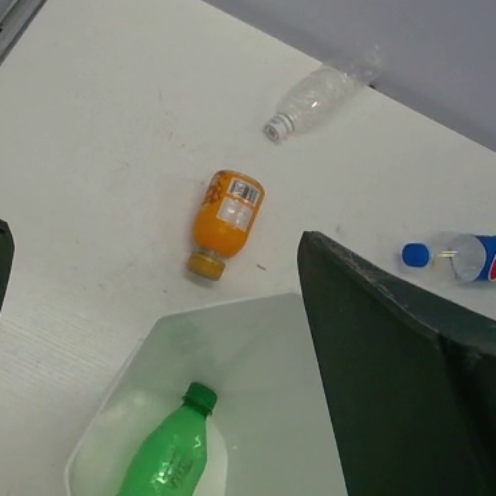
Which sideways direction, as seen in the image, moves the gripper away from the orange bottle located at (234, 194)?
Left
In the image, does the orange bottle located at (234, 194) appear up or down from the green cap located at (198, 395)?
Up
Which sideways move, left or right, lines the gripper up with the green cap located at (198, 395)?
Right
